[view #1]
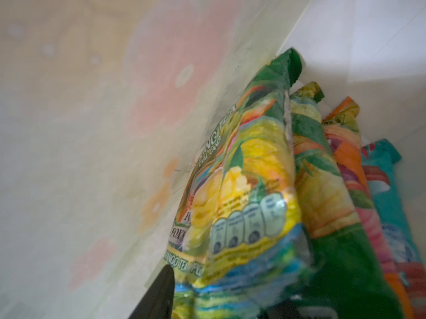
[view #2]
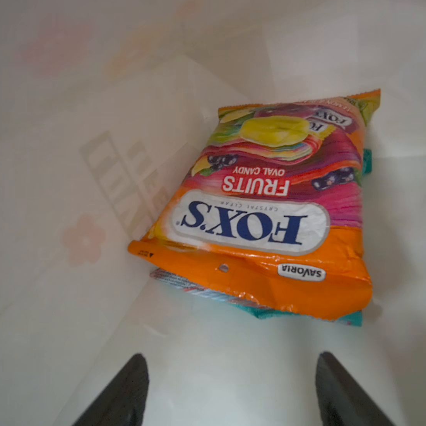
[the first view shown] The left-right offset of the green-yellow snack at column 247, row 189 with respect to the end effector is 1.3 centimeters right.
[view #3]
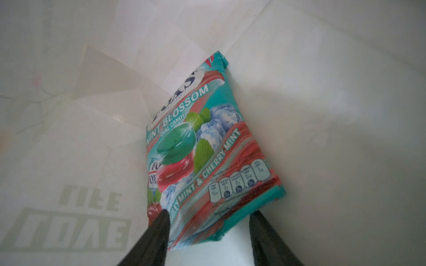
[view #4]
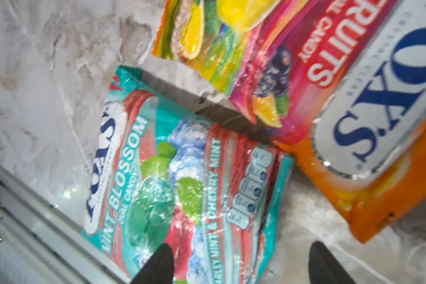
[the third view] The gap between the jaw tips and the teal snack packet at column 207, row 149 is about 4.6 centimeters.
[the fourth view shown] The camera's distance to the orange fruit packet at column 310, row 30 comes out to 10.3 centimeters.
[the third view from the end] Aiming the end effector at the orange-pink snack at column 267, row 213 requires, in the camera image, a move up.
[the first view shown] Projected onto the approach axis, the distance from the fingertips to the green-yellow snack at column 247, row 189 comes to 0.5 centimeters.
